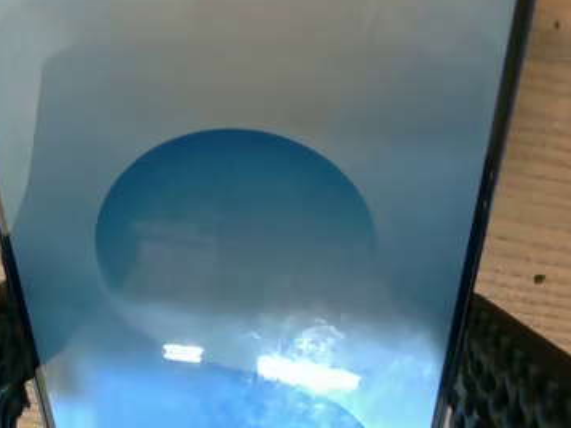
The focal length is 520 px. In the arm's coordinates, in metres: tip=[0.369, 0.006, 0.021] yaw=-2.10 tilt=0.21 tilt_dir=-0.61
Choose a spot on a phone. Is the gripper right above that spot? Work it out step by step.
Phone: pixel (235, 71)
Going straight down, the gripper lands at: (237, 324)
Offset right in the image ≈ -0.001 m
Offset up in the image ≈ 0.047 m
Image right, in the arm's axes = (cos(yaw), sin(yaw)) = (cos(-2.10), sin(-2.10)) = (-0.505, -0.863)
Image up, in the arm's axes = (-sin(yaw), cos(yaw)) = (0.863, -0.505)
Move = offset right × image right + offset up × image up = -0.001 × (-0.505, -0.863) + 0.047 × (0.863, -0.505) = (0.041, -0.023) m
Target = tip + move = (0.369, 0.006) + (0.041, -0.023) = (0.410, -0.017) m
Length of the move = √(0.041² + (-0.023)²) = 0.047 m
Lined up (within 0.02 m)? 0.047 ≥ 0.02, so no
